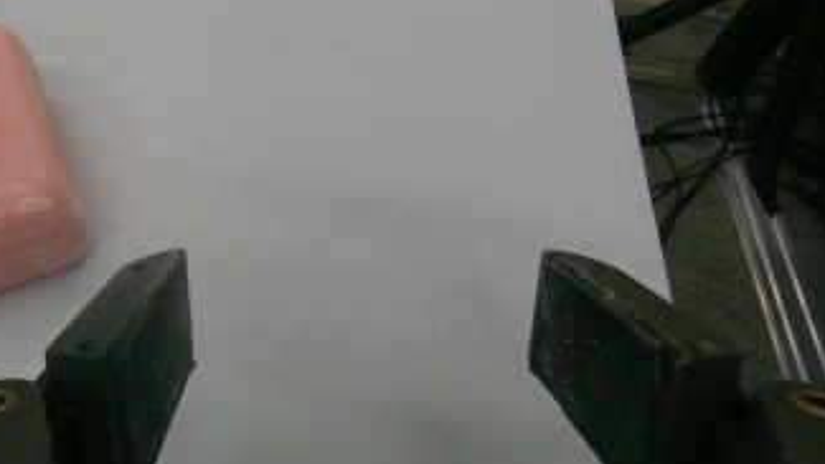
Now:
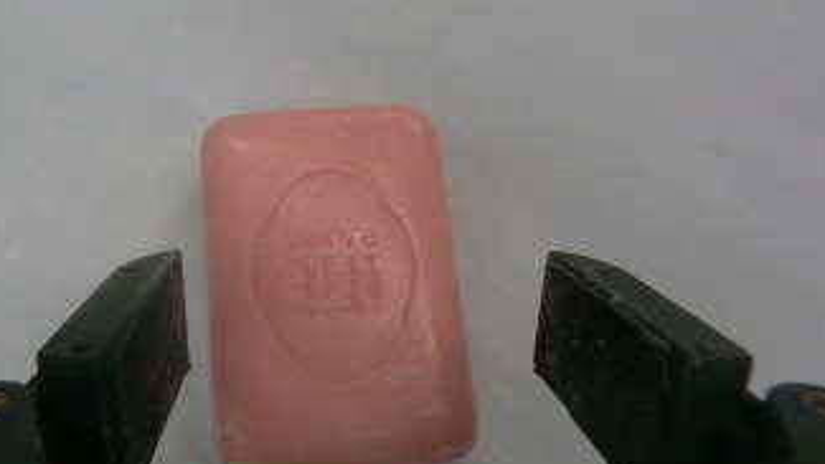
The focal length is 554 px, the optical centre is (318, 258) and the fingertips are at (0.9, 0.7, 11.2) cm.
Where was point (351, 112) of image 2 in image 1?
out of view
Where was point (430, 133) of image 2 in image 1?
[9, 33]
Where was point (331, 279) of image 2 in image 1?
out of view
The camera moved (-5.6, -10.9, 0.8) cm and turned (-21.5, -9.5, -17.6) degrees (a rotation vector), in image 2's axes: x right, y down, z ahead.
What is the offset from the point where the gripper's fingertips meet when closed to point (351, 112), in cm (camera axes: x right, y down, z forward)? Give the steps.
In image 1: out of view, so can't triangulate
Depth ≈ 11.7 cm
Right of the camera = (x - centre x) * depth / focal length = (351 - 318) * 11.7 / 554 = 0.7 cm
Down from the camera = (y - centre y) * depth / focal length = (112 - 258) * 11.7 / 554 = -3.1 cm
From the fingertips = (right, down, depth) - fingertips = (0.7, -3.1, 11.7) - (0.9, 0.7, 11.2) = (-0.2, -3.8, 0.5) cm
Would the fingertips close on that exact spot? no
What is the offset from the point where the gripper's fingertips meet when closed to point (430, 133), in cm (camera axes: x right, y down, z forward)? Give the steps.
In image 1: (9, 33)
Lens distortion: small
Corrected for the turn = (9, 33) rotated by (21.5, 9.5, 17.6) degrees = (181, -334)
Parallax in y = -334 - 133 = -467 px
Pixels from centre = -334 - 258 = -592 px
Depth = (focal length * move down - pixels from centre * move ahead) / parallax = (554 * (-10.9) - (-592) * 0.8) / (-467) = (-6038.6 - (-473.6)) / (-467) = -5565 / (-467) = 11.9 cm
Right of the camera = (x - centre x) * depth / focal length = (430 - 318) * 11.9 / 554 = 2.4 cm
Down from the camera = (y - centre y) * depth / focal length = (133 - 258) * 11.9 / 554 = -2.7 cm
From the fingertips = (right, down, depth) - fingertips = (2.4, -2.7, 11.9) - (0.9, 0.7, 11.2) = (1.5, -3.4, 0.7) cm
Would the fingertips close on that exact spot? no
